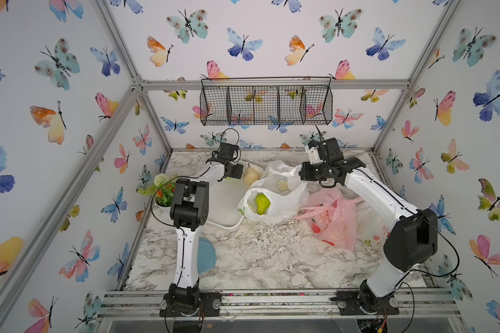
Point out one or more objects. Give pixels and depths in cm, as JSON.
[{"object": "black wire mesh basket", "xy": [219, 103], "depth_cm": 100.2}]
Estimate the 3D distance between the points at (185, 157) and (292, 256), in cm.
76.3
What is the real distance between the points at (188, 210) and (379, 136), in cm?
106.8
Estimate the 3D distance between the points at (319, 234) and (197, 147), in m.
0.828
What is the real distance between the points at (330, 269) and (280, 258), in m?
0.193
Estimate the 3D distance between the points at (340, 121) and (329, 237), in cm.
61.6
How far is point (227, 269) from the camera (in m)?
0.834
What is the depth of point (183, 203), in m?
0.620
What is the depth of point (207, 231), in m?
0.928
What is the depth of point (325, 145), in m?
0.675
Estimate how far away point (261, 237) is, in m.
0.914
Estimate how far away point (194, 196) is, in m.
0.651
